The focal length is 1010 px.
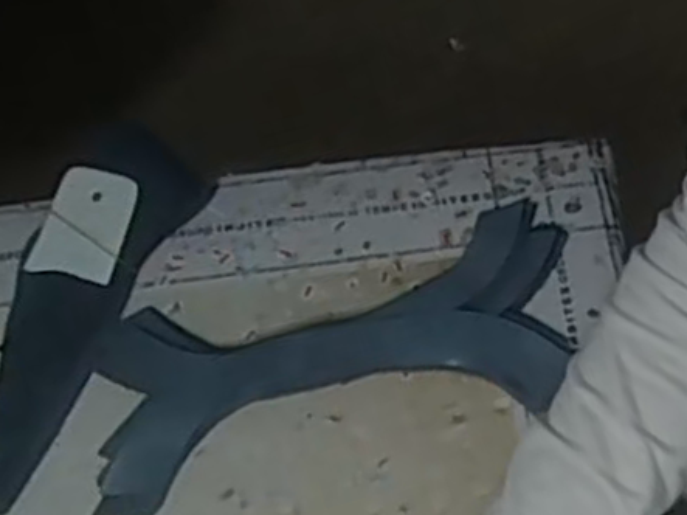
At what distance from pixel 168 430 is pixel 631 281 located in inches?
10.26

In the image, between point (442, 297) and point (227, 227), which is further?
point (227, 227)

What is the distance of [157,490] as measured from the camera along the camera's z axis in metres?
0.530

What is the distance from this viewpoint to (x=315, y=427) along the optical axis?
0.537 meters

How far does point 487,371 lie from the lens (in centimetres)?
52.5

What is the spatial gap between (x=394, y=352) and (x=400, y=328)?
0.53 inches

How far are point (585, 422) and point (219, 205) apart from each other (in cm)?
29.9

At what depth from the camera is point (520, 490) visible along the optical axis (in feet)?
1.260

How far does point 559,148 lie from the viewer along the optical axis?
594 mm

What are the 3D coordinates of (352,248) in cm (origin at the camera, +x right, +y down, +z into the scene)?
(0.6, -0.5, 58.6)

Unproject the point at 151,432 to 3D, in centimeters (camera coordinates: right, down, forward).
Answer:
(-9.8, 9.0, 54.1)

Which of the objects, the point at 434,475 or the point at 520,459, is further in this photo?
the point at 434,475

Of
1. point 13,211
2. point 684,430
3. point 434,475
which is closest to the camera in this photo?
point 684,430

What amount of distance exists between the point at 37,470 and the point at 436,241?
245mm

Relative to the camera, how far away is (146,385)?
21.89 inches

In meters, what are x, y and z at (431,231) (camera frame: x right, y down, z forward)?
(0.051, -0.015, 0.583)

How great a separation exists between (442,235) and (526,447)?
0.208m

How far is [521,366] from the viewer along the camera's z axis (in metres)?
0.522

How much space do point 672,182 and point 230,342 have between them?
1270 millimetres

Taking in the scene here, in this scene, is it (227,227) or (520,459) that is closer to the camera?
(520,459)

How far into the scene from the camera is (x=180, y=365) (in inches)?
21.93

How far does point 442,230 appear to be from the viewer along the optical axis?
0.583 metres

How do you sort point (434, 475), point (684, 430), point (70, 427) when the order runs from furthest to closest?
point (70, 427), point (434, 475), point (684, 430)
